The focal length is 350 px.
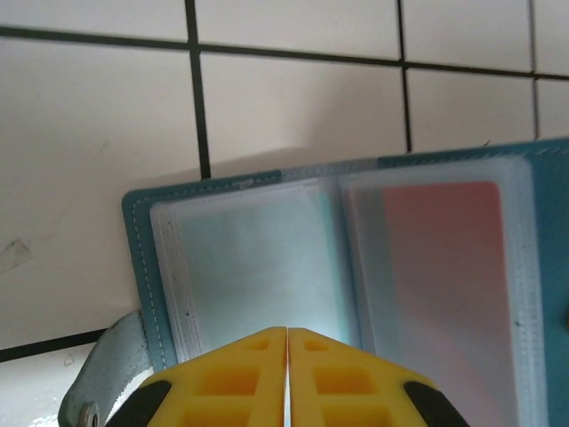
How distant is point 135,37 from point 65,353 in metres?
0.110

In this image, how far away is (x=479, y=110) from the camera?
18.9 centimetres

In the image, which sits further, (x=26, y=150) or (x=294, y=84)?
(x=294, y=84)

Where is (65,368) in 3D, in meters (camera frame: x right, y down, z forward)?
(-0.072, 0.051, 0.115)

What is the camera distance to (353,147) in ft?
0.518

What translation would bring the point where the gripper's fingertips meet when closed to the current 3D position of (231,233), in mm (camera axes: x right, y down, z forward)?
(-21, -27, 42)

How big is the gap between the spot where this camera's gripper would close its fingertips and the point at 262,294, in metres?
0.048

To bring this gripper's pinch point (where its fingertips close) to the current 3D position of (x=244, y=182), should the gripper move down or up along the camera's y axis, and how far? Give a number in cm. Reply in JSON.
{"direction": "up", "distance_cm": 4.7}

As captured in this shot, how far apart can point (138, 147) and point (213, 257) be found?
4.8 cm

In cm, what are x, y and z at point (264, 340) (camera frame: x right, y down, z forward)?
(-0.4, 2.9, 8.2)

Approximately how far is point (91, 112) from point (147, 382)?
93 millimetres

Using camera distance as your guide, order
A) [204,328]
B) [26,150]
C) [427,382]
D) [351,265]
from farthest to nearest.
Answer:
[351,265] > [204,328] > [26,150] > [427,382]

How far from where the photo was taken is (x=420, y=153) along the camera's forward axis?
16.9 cm

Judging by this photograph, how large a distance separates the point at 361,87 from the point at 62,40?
117 millimetres

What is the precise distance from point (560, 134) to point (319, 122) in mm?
172

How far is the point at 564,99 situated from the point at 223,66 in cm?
21.8

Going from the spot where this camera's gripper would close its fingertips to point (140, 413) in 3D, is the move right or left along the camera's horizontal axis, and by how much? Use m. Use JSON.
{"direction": "left", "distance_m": 0.024}

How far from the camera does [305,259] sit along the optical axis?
14.7 cm

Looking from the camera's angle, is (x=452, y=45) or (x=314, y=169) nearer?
(x=314, y=169)

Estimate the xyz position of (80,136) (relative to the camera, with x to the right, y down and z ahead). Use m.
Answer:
(-0.067, -0.026, 0.116)

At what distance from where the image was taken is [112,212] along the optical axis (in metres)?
0.120

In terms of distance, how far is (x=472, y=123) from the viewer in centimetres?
18.7

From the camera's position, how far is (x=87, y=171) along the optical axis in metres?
0.117

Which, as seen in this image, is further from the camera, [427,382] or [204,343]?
[204,343]

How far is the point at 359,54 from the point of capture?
15.8 centimetres

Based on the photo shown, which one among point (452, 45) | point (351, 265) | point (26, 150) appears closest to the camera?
point (26, 150)

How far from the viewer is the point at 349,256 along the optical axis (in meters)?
0.154
